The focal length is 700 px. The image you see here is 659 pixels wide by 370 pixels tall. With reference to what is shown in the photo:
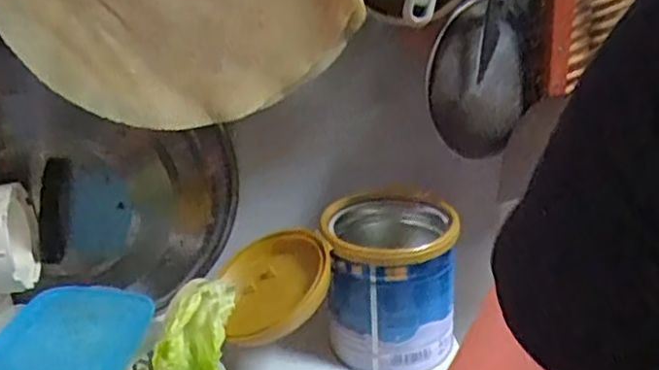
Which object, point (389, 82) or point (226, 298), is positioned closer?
point (226, 298)

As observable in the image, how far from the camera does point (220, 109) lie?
1.844ft

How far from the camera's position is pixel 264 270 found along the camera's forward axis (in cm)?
68.5

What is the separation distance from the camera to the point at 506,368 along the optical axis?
288mm

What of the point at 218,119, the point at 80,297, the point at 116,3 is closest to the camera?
the point at 116,3

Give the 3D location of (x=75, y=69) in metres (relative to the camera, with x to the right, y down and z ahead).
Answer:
(-0.189, -0.086, 0.516)

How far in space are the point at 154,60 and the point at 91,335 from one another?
0.23m

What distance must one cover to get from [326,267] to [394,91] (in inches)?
8.82

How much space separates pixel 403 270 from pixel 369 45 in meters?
0.22

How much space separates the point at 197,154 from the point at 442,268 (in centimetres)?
25.2

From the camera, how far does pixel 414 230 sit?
743mm

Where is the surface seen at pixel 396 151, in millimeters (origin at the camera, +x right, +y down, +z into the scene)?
(77, -38, 817)

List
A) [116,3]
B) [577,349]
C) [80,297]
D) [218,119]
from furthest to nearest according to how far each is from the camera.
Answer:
1. [80,297]
2. [218,119]
3. [116,3]
4. [577,349]

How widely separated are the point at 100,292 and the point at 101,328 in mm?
57

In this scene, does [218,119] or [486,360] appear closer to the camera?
[486,360]

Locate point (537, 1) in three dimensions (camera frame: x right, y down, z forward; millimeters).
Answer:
(173, -153, 596)

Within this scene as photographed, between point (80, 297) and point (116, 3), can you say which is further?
point (80, 297)

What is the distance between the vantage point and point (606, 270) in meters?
0.27

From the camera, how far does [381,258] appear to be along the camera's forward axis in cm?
61.5

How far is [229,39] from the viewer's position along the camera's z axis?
0.54m

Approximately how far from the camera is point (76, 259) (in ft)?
2.17

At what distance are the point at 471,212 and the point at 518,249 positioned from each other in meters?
0.47

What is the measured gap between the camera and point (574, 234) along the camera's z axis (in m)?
0.27
